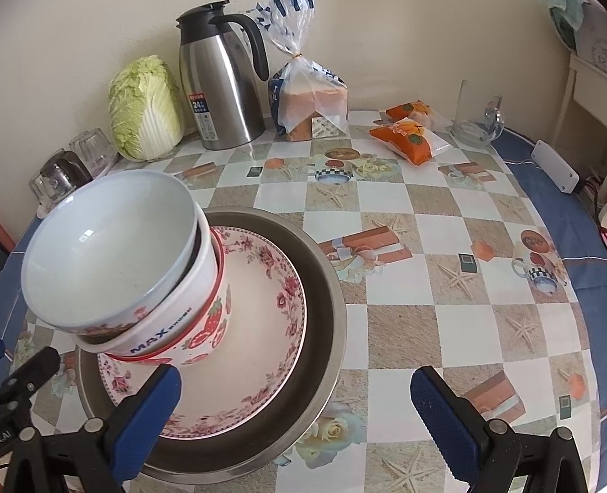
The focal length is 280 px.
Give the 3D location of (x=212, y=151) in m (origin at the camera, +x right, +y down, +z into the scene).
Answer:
(-0.166, -0.183, 0.479)

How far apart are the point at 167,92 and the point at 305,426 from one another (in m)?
0.539

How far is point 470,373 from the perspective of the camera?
192 mm

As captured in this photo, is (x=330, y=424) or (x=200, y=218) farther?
(x=330, y=424)

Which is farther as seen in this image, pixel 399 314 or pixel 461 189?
pixel 461 189

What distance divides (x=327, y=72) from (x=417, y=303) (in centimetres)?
38.4

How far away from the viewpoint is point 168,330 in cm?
12.7

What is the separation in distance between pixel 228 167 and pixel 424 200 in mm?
296

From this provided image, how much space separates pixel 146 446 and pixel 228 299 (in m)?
0.125

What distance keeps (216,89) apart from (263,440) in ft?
1.551

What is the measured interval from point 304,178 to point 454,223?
20.8cm

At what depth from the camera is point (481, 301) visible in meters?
0.236

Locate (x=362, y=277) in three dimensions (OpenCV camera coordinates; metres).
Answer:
(0.058, 0.030, 0.268)

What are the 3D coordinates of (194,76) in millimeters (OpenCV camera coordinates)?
(-176, -293, 377)

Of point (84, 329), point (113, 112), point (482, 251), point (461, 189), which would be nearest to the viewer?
point (84, 329)

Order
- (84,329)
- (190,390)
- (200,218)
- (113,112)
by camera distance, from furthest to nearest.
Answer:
(113,112)
(190,390)
(200,218)
(84,329)

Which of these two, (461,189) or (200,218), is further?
(461,189)

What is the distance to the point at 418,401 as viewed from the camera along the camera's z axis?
0.294 ft

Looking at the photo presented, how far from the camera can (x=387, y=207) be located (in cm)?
32.9

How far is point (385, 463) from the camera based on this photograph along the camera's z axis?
0.505 ft

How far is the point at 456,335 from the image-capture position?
0.217 meters

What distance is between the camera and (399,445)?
0.162m

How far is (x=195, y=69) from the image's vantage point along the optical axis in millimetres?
368
